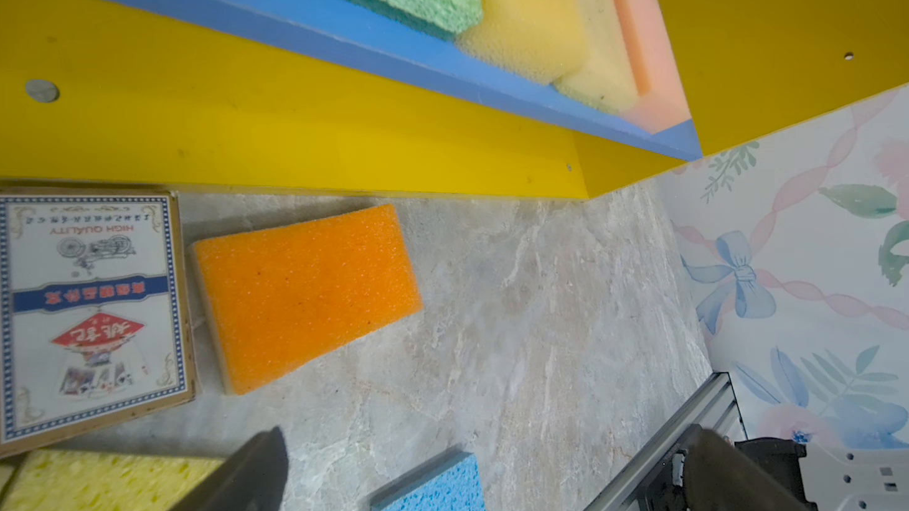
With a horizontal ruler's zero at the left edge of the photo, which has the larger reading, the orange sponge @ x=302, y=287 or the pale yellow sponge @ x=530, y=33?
The pale yellow sponge.

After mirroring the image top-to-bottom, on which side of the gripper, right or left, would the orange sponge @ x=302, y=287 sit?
Left.

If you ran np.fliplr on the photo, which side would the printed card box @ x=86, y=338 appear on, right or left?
Right.

